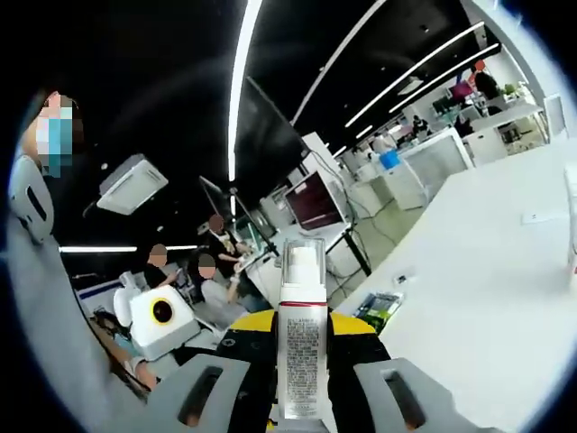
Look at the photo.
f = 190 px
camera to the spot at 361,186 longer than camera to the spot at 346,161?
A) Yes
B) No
B
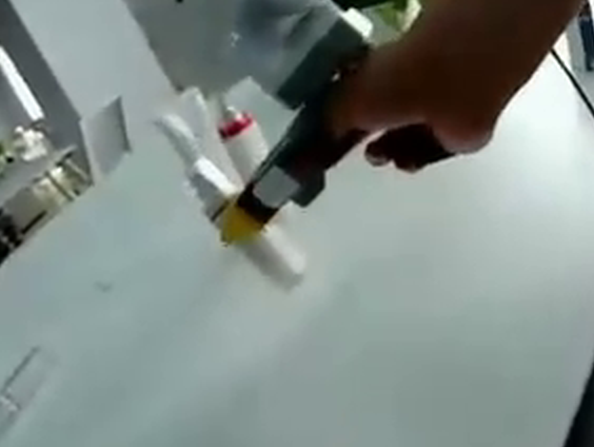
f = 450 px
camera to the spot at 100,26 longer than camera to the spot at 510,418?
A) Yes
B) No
A
